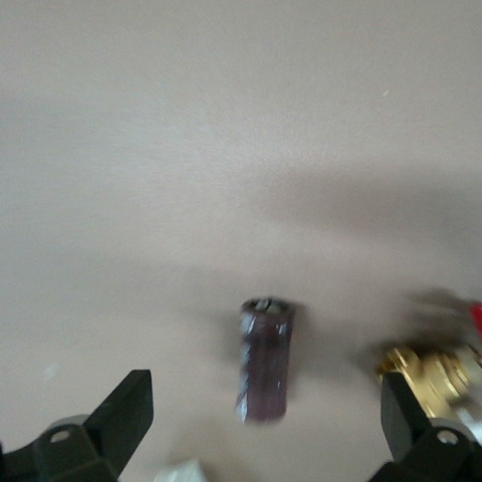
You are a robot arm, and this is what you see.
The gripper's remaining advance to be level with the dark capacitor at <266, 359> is 3.9 cm.
